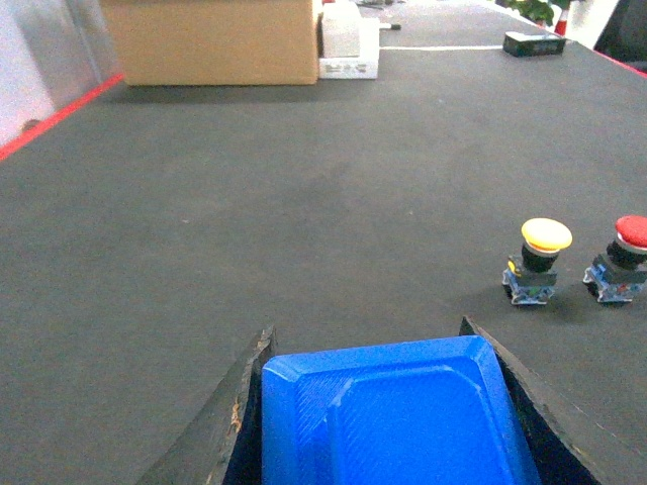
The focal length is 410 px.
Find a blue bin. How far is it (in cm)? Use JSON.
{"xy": [411, 413], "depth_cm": 6.7}
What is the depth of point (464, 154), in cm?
66.1
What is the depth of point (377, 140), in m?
0.704
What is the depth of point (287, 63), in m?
0.917
